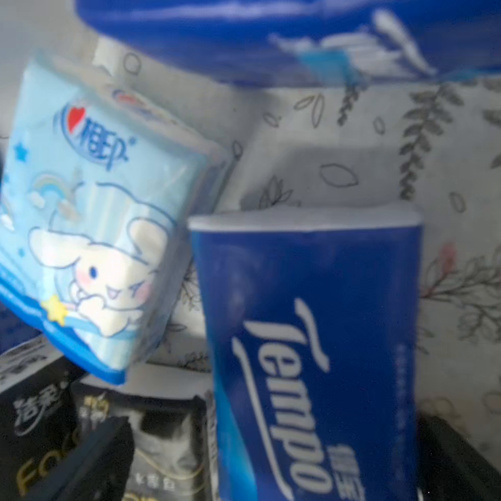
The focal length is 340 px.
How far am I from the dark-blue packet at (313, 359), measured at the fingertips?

1.5 in

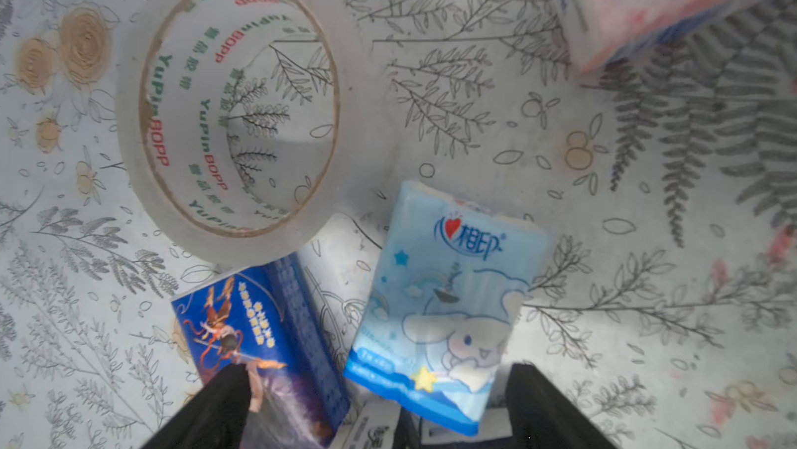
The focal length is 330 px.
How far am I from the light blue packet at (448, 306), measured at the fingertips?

1.2 in

